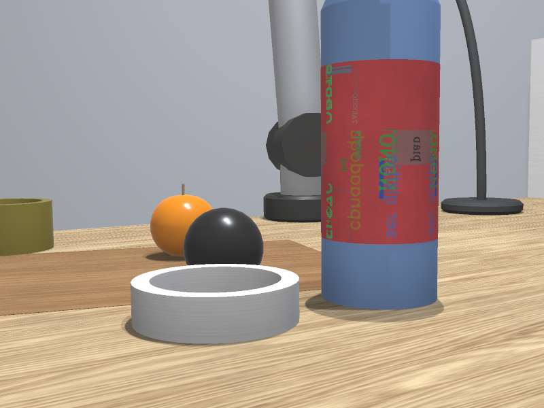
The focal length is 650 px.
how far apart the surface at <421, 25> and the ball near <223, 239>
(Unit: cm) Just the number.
18.4
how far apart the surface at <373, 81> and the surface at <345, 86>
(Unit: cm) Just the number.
1.8
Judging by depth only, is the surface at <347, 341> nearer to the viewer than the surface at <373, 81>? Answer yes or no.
Yes
